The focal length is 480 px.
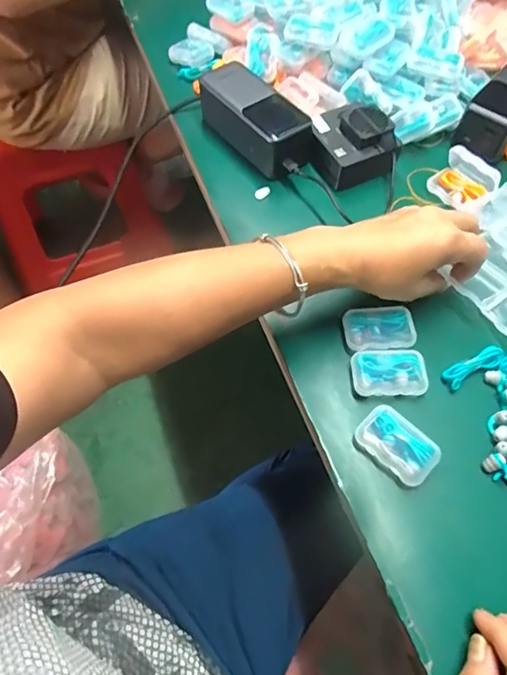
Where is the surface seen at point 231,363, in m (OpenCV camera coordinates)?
(-0.051, 0.060, 1.118)

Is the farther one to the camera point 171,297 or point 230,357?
point 230,357

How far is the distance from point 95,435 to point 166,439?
0.162m

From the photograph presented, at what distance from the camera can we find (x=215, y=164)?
0.482 metres

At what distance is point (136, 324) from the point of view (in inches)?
11.43

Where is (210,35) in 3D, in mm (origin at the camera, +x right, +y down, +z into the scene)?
(-51, -352, 556)

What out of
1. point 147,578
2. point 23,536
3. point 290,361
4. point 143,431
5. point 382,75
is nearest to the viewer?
point 290,361

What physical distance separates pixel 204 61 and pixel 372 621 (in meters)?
0.658

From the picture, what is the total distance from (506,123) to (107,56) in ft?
1.922

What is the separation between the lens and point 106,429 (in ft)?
3.620

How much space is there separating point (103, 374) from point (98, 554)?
24.0 cm

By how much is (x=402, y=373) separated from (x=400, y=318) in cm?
4.8

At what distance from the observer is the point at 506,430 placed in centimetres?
34.4

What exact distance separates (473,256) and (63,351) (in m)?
0.292

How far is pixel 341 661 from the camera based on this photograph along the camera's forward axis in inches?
20.04

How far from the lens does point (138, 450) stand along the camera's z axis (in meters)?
1.104

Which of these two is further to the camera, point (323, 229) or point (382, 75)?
point (382, 75)

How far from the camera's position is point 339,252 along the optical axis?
0.329 m

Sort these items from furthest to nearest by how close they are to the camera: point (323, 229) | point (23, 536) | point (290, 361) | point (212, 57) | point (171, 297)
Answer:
1. point (23, 536)
2. point (212, 57)
3. point (290, 361)
4. point (323, 229)
5. point (171, 297)

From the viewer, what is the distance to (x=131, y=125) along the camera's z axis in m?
0.817

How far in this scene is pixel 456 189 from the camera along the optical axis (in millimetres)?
460

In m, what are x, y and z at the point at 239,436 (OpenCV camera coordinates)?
(-0.032, 0.230, 1.108)

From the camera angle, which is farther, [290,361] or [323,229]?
[290,361]
